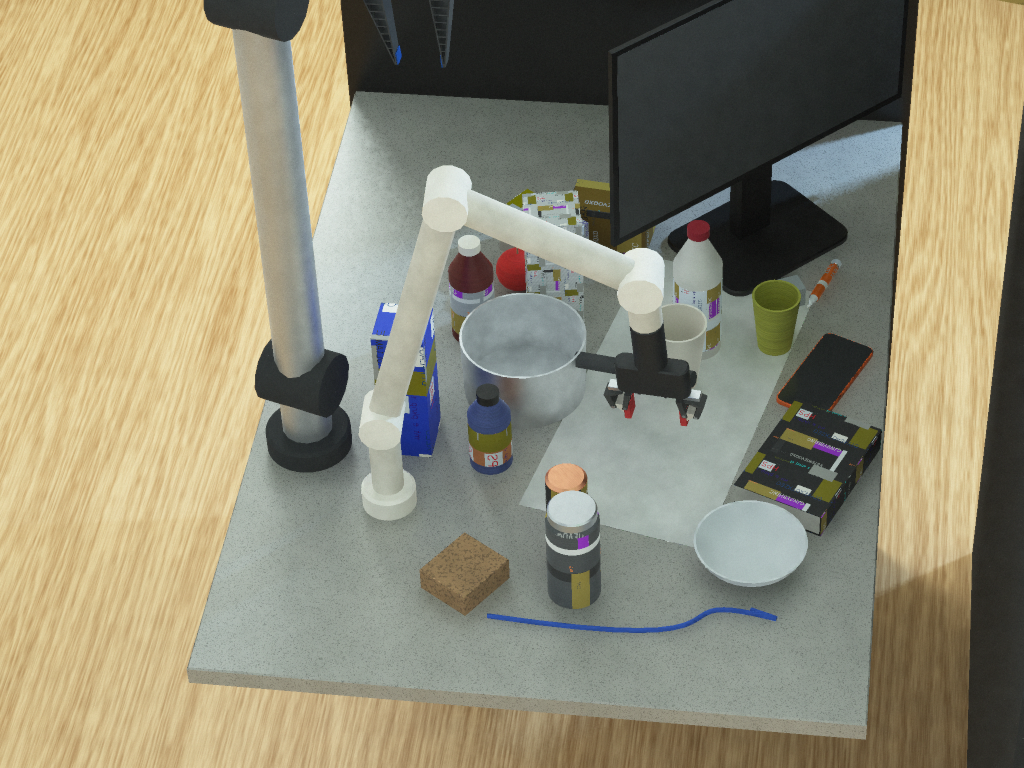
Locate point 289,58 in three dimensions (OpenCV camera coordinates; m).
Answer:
(-0.261, -0.382, 3.262)

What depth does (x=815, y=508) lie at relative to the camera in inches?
139.54

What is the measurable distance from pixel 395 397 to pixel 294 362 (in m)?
0.17

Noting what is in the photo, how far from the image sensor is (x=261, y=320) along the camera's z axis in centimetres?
531.2

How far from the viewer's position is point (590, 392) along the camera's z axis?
12.352ft

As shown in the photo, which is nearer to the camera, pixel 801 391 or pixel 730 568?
pixel 730 568

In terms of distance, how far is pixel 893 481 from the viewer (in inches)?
194.51

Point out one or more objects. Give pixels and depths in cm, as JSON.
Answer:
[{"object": "pot", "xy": [530, 356], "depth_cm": 381.5}, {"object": "jar", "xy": [573, 550], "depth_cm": 340.0}]

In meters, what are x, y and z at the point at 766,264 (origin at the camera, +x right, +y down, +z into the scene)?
(0.359, -0.169, 3.929)

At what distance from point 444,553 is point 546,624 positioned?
162 millimetres

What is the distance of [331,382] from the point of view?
3601mm

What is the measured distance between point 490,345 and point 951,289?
173.3cm

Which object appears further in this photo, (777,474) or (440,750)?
(440,750)

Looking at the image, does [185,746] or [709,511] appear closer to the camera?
[709,511]

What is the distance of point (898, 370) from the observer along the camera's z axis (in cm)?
514.9

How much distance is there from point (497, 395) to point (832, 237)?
0.65 metres

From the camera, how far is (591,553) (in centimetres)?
341.6

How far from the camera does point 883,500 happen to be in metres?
4.91
